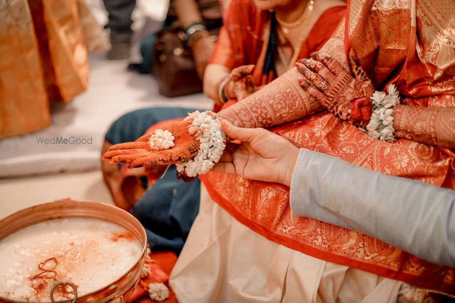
depth gap the beaded bracelet at <223, 89> vs the jasmine flower garland at <207, 141>: 26.6 centimetres.
the beaded bracelet at <223, 89> ↔ the jasmine flower garland at <207, 141> distance: 28.8 centimetres.
shallower of the spot at pixel <426, 116> and the spot at pixel <243, 2>: The spot at pixel <426, 116>.
measured depth of the spot at pixel <234, 193>: 106.8 centimetres.
the spot at pixel <86, 246> distance to camera: 98.7 centimetres.
measured distance the spot at pixel <426, 116> to the spot at pixel <243, 2>: 50.5 centimetres.
the spot at pixel <86, 246> → the spot at pixel <234, 193> length: 26.2 centimetres.
